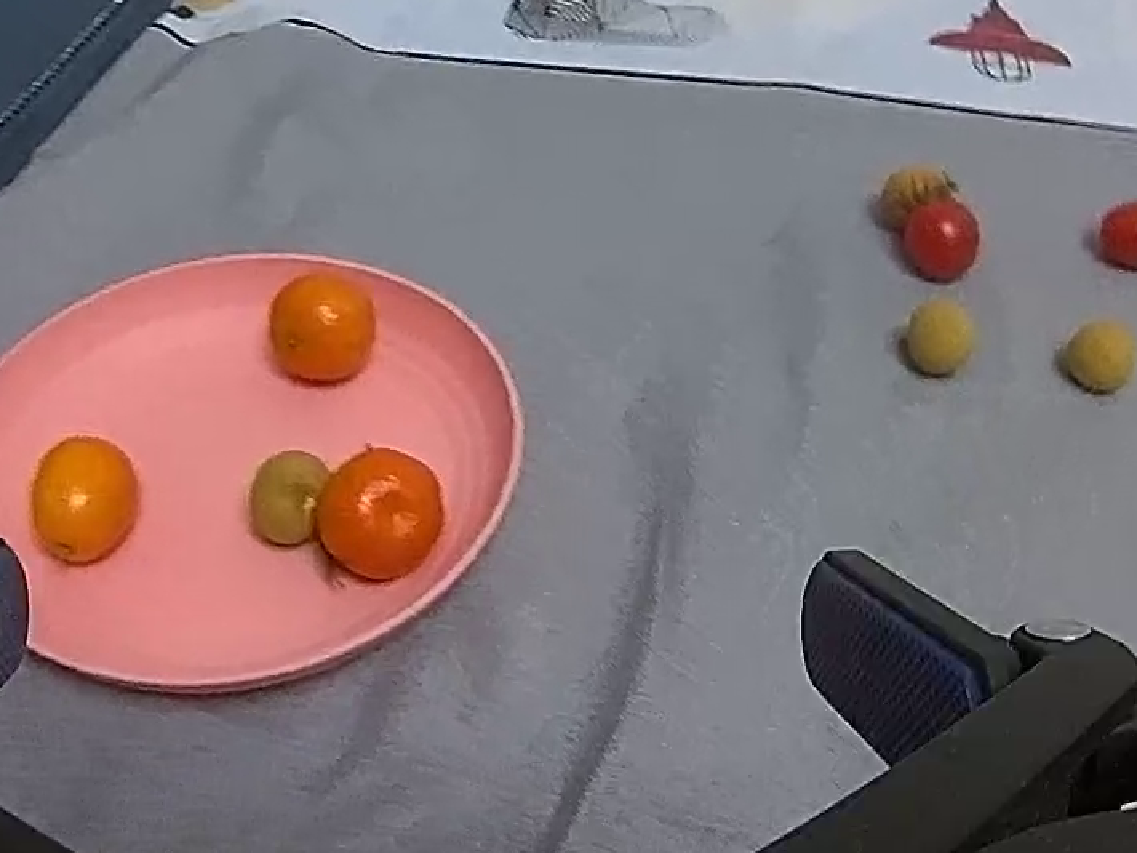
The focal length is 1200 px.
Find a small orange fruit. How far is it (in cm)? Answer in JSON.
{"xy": [87, 482], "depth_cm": 36.6}
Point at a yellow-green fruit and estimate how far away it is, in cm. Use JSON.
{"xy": [939, 336], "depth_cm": 40.5}
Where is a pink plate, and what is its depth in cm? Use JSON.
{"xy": [157, 365], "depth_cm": 44.4}
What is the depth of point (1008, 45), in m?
0.58
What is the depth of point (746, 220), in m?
0.49
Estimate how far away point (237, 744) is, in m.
0.32
